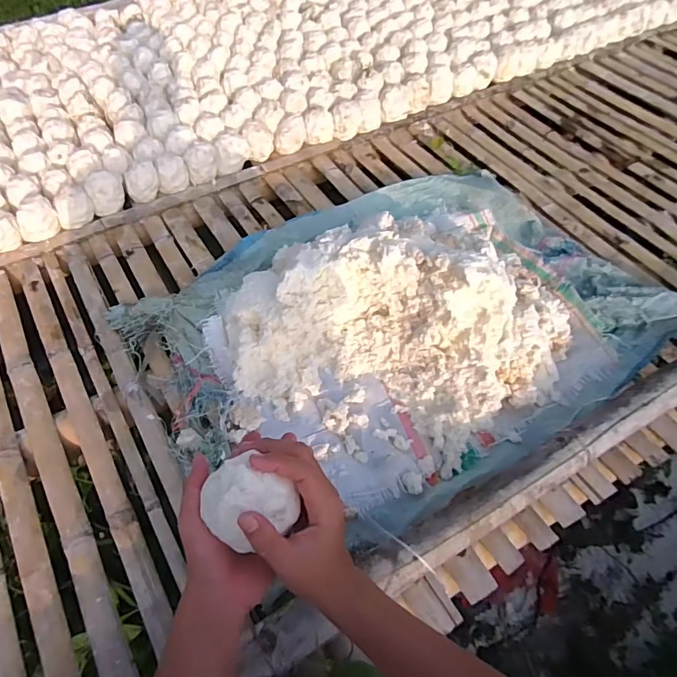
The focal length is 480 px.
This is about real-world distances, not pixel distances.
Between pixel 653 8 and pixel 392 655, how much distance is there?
2010 mm

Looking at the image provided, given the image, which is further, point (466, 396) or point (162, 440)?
point (466, 396)

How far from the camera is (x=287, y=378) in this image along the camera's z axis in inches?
32.40

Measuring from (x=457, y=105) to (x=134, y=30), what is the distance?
0.983m

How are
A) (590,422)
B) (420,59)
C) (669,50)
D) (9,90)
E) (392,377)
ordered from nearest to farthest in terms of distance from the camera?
(590,422)
(392,377)
(9,90)
(420,59)
(669,50)

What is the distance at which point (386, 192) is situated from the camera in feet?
3.770

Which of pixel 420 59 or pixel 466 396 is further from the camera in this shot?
pixel 420 59

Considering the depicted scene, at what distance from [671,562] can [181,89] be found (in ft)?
6.119

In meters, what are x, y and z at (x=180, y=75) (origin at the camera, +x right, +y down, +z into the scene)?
(-0.447, -0.726, 1.292)

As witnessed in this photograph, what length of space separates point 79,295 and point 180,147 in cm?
44.5

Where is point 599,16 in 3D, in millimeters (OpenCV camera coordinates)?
(757, -962, 1609)

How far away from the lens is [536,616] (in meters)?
1.335

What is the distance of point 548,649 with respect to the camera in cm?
129.9

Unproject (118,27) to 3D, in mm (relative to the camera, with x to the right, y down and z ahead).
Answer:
(-683, -951, 1404)

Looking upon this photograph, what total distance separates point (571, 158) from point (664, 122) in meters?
0.309

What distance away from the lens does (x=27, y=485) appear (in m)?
0.669

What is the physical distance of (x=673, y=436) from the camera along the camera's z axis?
857mm

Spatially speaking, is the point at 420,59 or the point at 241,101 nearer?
the point at 241,101

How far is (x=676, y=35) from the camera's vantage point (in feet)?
5.650

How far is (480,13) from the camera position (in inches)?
62.78

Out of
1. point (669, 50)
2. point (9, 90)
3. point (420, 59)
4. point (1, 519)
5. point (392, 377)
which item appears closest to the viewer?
point (1, 519)

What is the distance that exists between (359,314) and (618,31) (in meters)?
1.384

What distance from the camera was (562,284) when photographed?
3.251ft
